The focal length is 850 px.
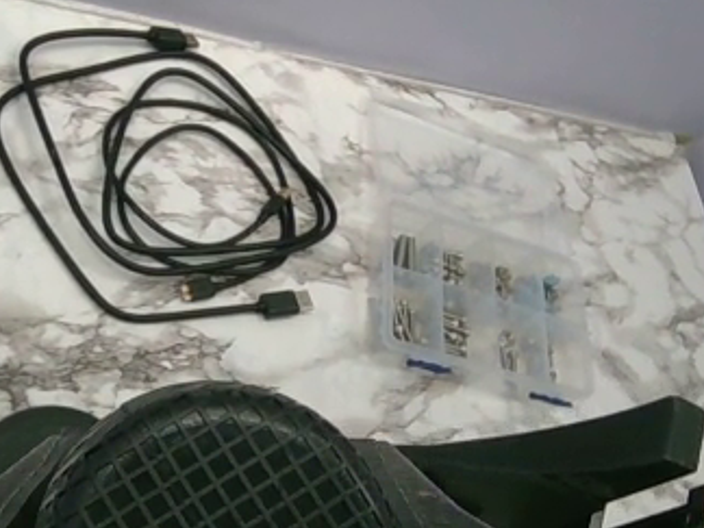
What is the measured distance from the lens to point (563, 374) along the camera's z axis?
2.517 feet

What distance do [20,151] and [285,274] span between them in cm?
21.8

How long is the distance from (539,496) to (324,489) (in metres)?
0.171

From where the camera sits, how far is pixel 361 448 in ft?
0.428

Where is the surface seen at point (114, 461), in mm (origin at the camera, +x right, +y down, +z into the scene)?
(-29, 24, 99)

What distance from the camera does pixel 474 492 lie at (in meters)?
0.267

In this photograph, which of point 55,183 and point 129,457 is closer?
point 129,457

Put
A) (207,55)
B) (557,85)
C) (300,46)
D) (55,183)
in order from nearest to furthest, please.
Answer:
1. (55,183)
2. (207,55)
3. (300,46)
4. (557,85)

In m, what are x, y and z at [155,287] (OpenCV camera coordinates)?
(-0.142, 0.017, 0.605)

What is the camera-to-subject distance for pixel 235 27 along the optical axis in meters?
0.762

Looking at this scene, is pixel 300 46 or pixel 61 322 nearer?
pixel 61 322

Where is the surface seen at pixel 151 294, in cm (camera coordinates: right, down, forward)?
(-14.4, 2.2, 60.0)

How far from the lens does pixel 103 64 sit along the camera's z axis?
67.2cm

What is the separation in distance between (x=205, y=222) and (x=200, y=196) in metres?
0.024

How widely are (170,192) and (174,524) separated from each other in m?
0.574

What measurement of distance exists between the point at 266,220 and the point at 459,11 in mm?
277

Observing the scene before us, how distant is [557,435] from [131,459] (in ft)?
0.597

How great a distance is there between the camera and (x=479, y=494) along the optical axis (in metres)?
0.267

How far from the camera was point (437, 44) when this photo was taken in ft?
2.734

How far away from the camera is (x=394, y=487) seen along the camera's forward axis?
0.113 metres

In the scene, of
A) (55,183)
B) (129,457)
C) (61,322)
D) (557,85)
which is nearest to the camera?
(129,457)

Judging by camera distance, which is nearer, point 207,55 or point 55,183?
point 55,183

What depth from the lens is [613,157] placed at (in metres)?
0.962
